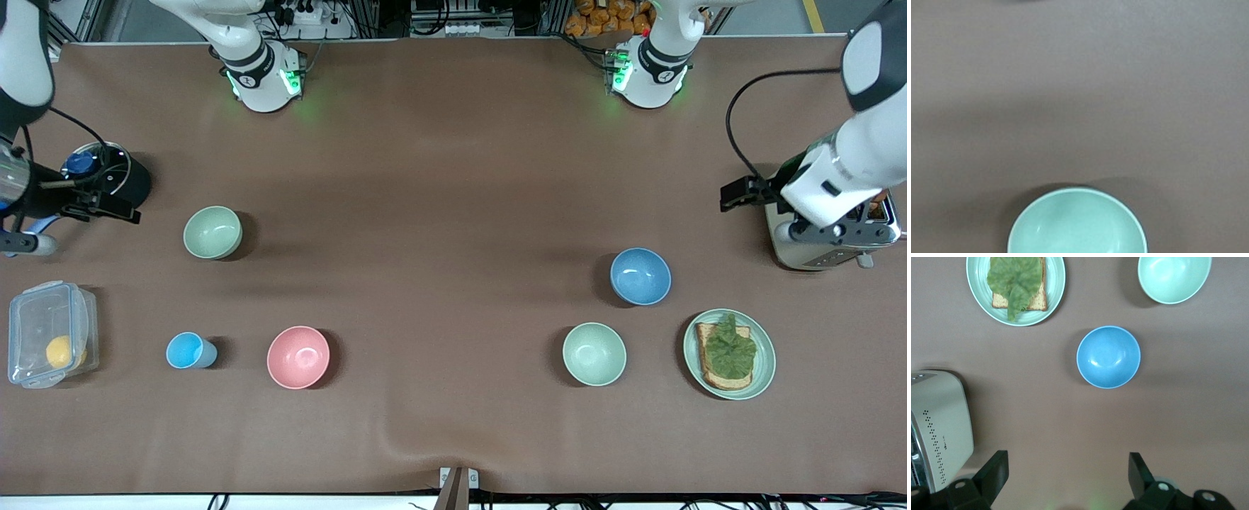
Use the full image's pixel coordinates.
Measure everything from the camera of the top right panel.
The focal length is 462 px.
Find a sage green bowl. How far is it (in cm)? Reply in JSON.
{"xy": [1078, 249], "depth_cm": 49.1}
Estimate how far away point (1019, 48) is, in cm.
44.4
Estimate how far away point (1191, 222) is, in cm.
47.9
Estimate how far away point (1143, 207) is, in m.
0.480
